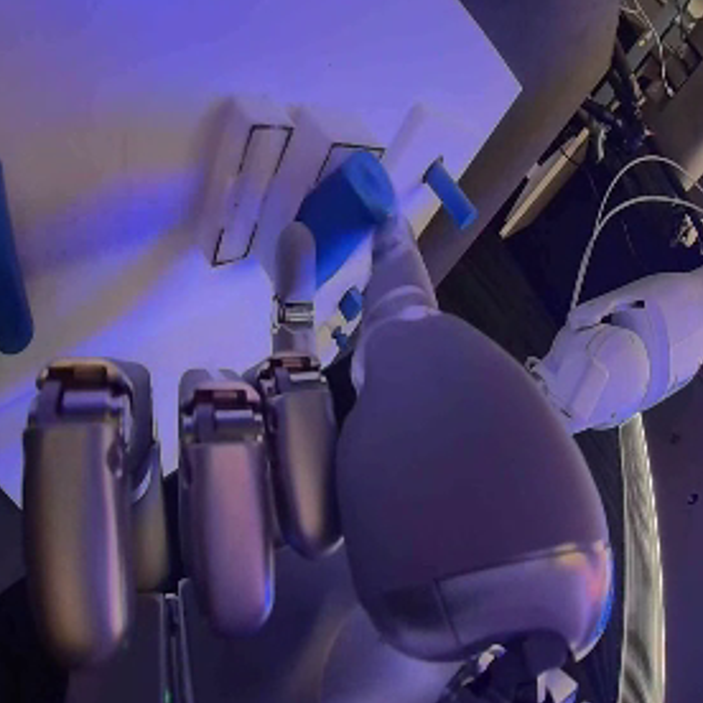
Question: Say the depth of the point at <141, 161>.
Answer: Approximately 0.087 m.

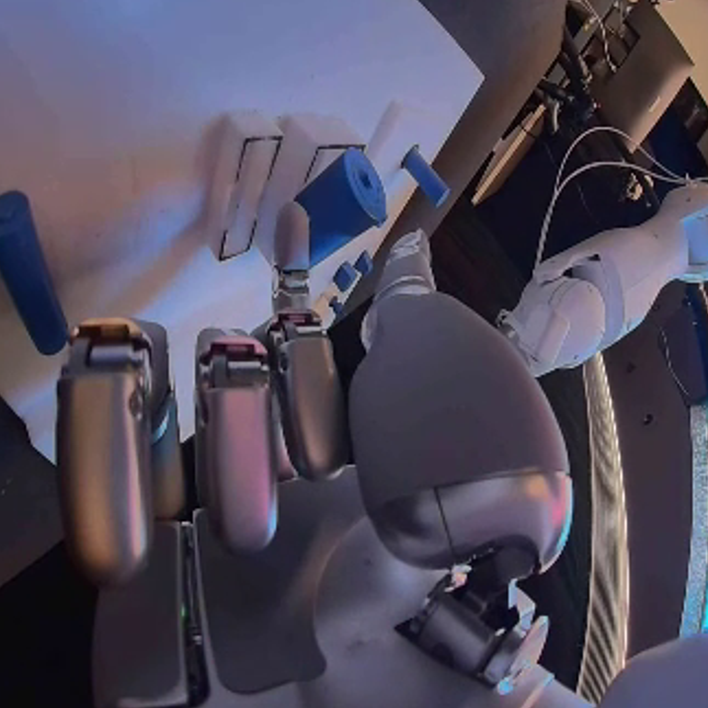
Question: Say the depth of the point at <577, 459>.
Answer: Approximately 1.778 m.

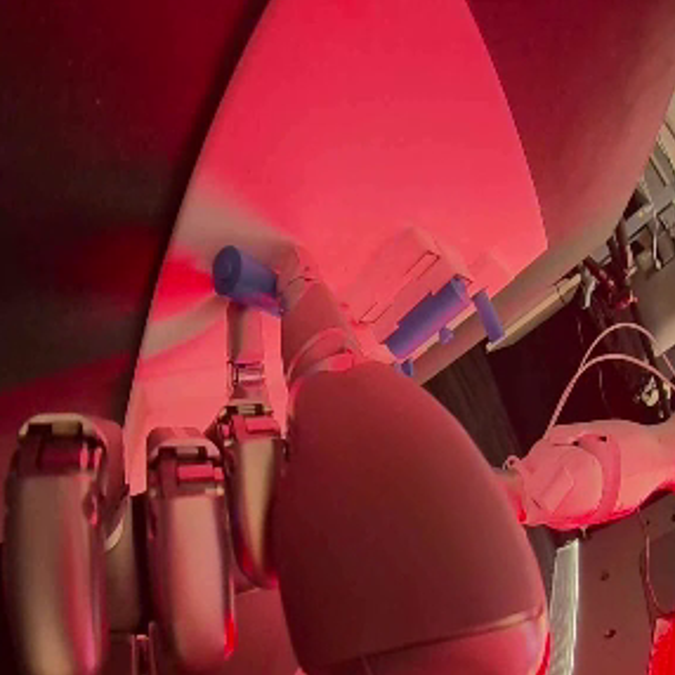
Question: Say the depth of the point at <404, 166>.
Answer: Approximately 0.117 m.

